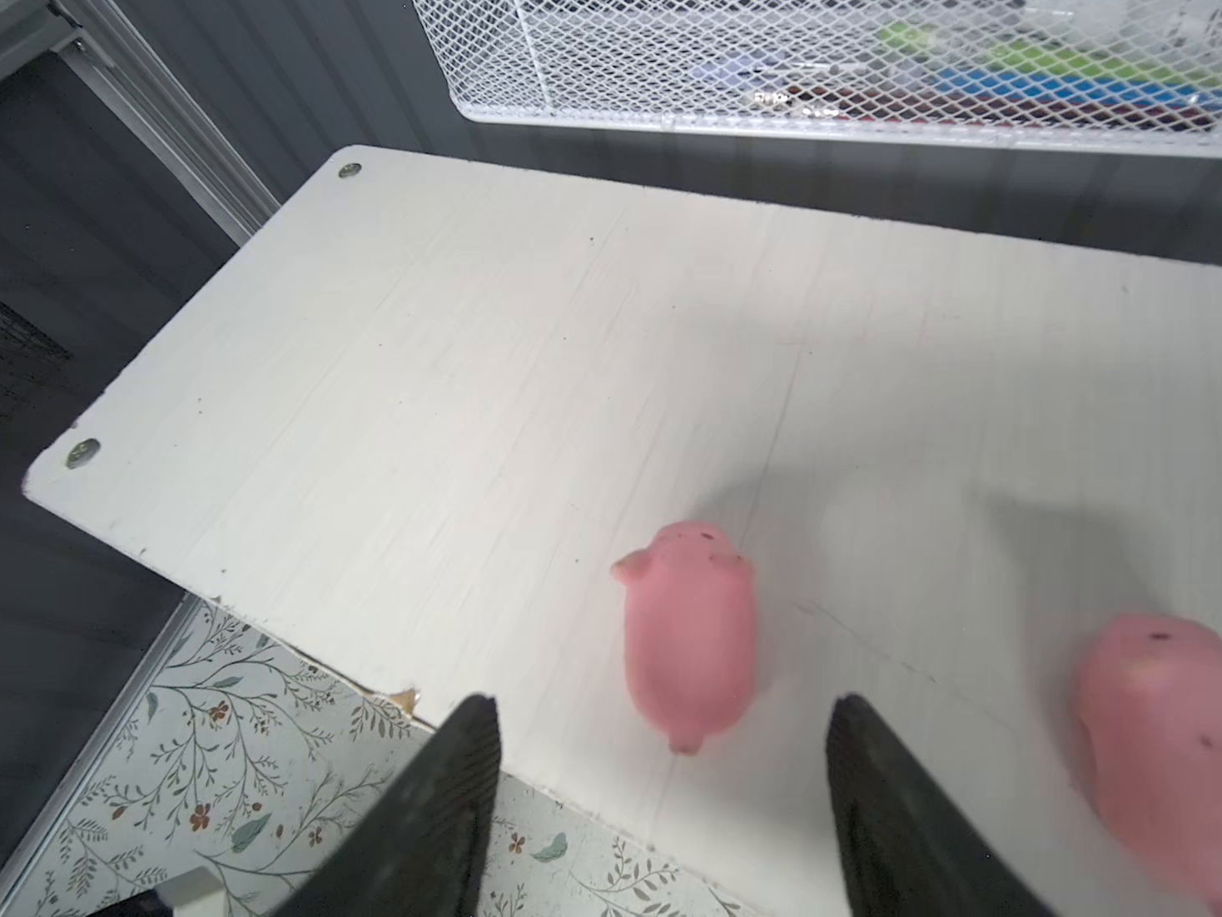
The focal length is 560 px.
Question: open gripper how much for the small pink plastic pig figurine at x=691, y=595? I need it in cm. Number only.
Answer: 3.0

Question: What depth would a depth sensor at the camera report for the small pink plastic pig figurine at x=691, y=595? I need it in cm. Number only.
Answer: 12.5

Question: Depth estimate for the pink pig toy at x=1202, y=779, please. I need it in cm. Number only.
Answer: 9.6

